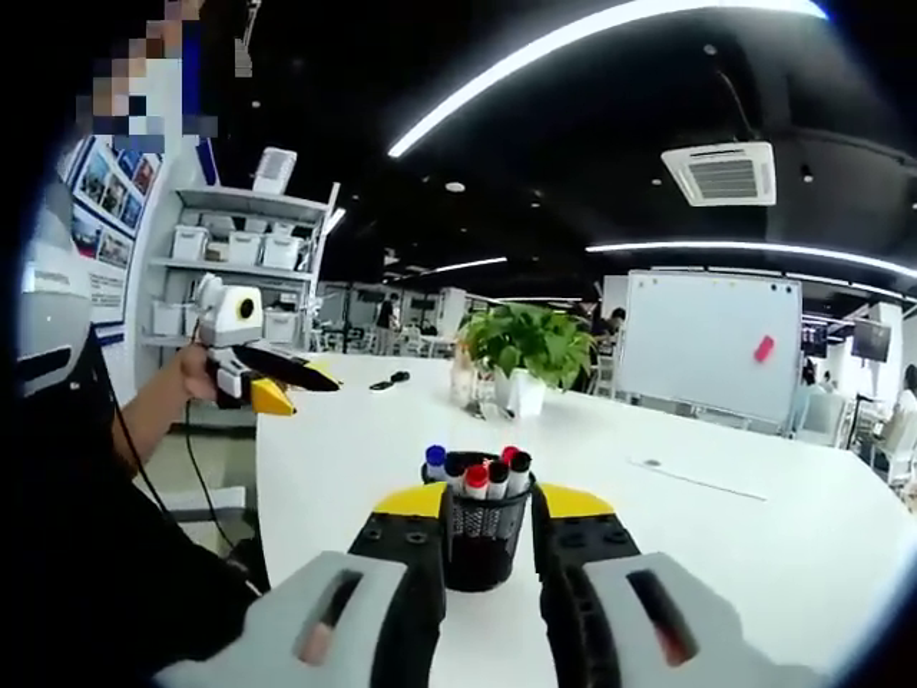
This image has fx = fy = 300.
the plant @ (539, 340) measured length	0.36 metres
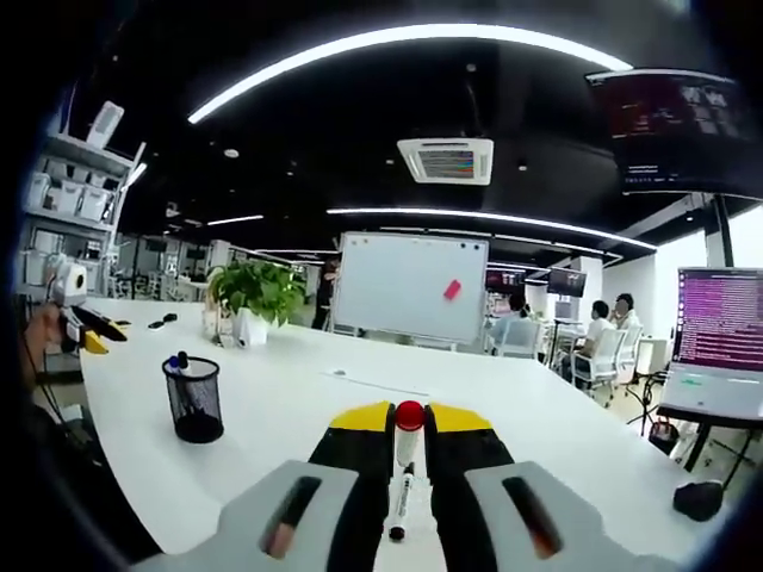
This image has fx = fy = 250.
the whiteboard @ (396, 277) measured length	0.90 metres
